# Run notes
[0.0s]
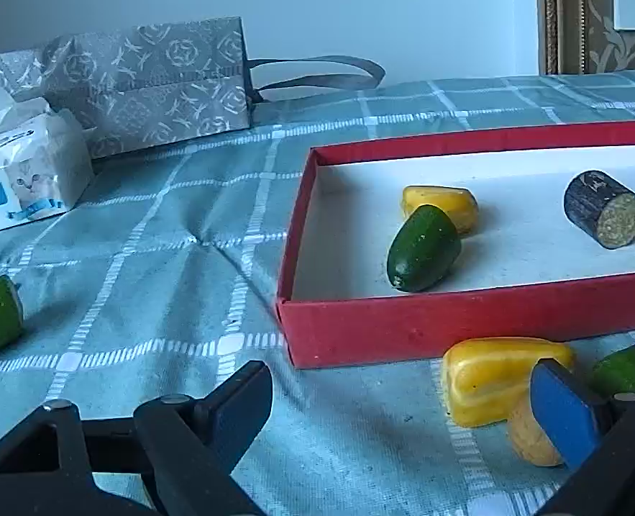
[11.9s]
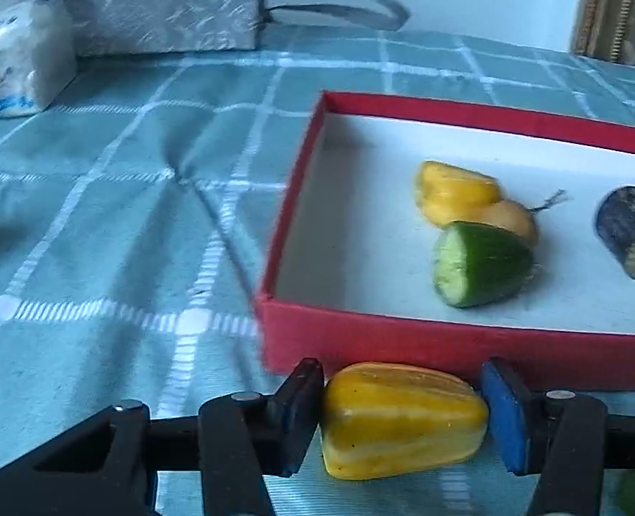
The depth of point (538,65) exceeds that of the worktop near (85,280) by 301 mm.
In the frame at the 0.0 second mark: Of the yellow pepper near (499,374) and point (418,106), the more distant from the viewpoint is point (418,106).
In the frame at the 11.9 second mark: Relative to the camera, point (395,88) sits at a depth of 415 mm.
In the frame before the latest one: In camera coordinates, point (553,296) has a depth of 192 mm.
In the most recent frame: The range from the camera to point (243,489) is 72 mm.
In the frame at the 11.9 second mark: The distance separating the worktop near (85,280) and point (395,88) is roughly 295 mm.
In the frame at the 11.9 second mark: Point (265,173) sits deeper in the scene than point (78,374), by 119 mm.
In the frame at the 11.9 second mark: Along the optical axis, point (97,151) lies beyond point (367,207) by 43 mm.
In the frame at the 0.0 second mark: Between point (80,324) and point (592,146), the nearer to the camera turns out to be point (80,324).
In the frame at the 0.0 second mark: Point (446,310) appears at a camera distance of 198 mm.
